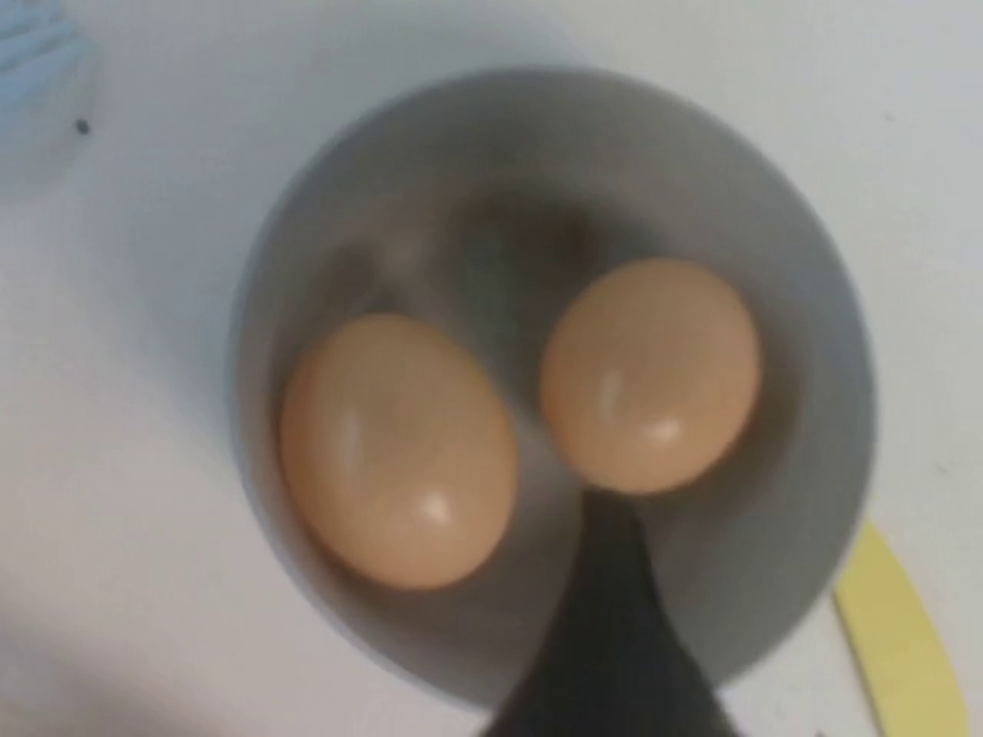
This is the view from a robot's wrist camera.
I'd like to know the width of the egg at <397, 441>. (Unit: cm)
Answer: 4.5 cm
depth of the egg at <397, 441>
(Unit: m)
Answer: 0.168 m
